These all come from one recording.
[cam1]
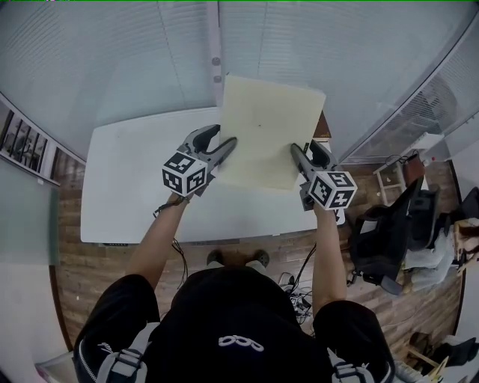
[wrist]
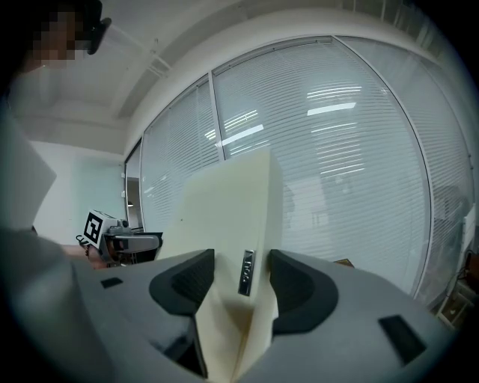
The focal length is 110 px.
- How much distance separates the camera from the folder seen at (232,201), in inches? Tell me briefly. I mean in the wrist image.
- Roughly 4.8 inches from the viewpoint.
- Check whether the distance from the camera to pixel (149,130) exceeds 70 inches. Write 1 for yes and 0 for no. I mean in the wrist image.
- 0
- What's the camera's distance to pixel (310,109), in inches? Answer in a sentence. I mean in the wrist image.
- It's 16.1 inches away.
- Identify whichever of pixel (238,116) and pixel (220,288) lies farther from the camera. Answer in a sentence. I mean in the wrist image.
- Pixel (238,116) is the more distant one.
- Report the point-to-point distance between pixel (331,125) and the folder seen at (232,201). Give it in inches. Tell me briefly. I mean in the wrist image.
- Best guess: 22.2 inches.
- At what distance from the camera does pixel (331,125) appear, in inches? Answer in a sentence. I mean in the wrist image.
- I'd say 14.7 inches.
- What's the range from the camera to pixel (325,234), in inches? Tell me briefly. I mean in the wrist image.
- Maybe 14.9 inches.
